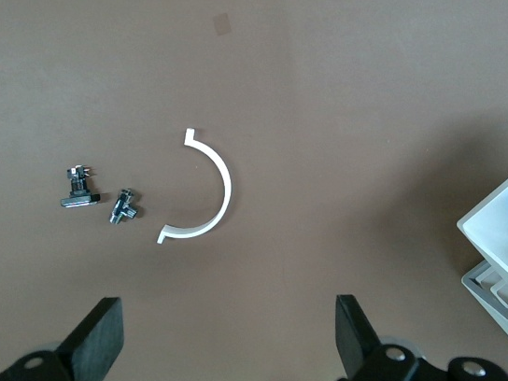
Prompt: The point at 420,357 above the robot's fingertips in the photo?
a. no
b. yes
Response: a

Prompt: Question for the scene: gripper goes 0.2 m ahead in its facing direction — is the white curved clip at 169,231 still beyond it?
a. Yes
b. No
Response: a

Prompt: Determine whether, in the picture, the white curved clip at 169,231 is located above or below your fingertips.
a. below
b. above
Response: b

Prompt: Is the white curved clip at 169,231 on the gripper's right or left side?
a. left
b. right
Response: a

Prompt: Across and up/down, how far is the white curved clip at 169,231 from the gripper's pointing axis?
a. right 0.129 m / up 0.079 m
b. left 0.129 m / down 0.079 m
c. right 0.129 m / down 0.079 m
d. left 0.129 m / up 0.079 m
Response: b

